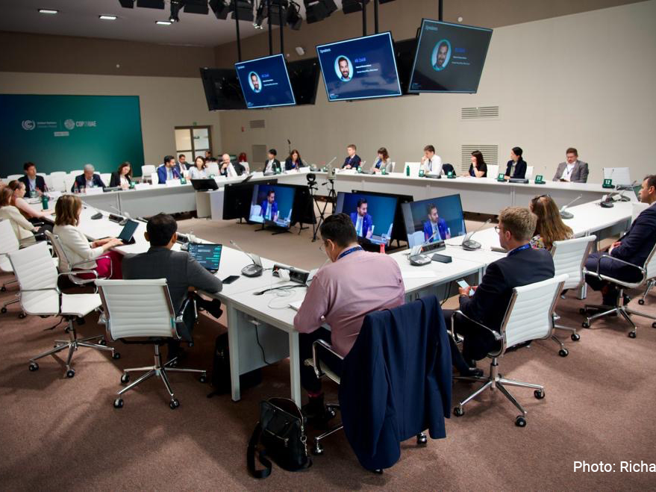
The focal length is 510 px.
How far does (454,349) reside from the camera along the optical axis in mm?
3284

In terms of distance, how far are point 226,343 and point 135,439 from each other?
803 millimetres

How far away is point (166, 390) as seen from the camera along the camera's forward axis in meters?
3.62

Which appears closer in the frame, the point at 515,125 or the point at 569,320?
the point at 569,320

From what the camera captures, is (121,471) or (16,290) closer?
(121,471)

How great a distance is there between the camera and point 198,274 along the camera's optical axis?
332cm

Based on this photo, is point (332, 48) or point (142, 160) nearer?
point (332, 48)

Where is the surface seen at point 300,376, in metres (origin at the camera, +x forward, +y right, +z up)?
(3.06, -0.16, -0.78)

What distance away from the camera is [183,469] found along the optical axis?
274 cm

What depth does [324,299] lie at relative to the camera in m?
2.63

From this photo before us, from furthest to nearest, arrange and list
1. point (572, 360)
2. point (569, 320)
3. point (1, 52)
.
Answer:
1. point (1, 52)
2. point (569, 320)
3. point (572, 360)

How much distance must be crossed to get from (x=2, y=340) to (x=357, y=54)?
449cm

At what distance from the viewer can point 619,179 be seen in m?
7.49

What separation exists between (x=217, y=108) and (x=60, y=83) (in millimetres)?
8836

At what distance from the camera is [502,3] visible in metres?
9.78

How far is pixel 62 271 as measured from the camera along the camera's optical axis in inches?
182

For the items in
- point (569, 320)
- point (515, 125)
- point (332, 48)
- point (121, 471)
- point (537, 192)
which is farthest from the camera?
point (515, 125)

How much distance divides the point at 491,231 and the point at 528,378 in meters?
1.93

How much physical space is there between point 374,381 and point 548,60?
888 cm

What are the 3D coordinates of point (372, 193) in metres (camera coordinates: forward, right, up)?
(5.99, 0.52, 0.61)

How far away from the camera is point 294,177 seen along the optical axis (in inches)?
445

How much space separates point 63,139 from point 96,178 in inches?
277

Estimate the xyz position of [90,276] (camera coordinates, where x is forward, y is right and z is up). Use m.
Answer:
(4.61, -2.11, -0.27)
